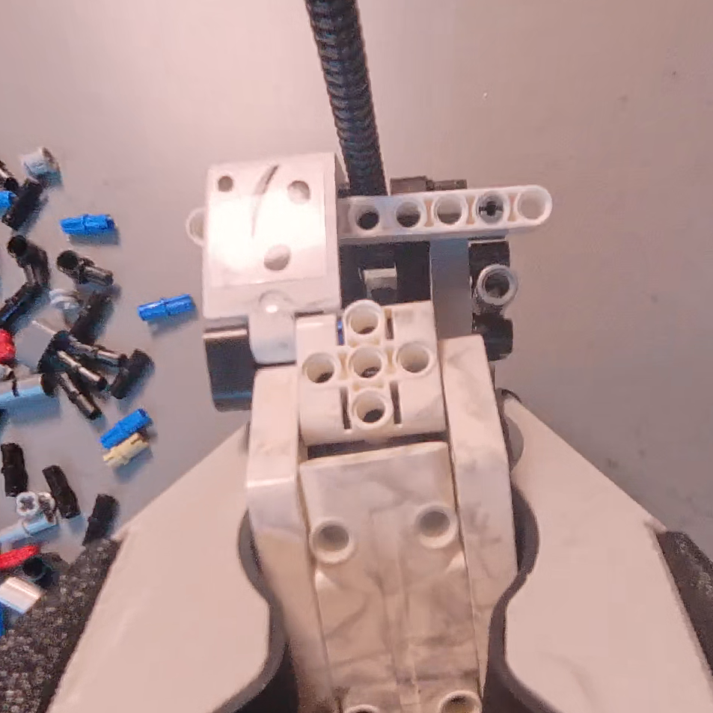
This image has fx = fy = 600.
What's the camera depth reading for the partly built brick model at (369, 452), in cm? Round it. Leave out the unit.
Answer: 10
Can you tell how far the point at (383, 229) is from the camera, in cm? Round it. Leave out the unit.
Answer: 12
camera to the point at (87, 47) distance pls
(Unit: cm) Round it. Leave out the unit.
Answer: 22
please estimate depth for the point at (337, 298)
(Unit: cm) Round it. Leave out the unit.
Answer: 11
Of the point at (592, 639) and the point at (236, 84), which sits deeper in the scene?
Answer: point at (236, 84)
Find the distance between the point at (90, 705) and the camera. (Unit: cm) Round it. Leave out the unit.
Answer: 6
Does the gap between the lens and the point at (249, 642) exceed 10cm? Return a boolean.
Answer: false
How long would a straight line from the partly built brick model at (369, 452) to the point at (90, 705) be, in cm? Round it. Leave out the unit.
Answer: 5
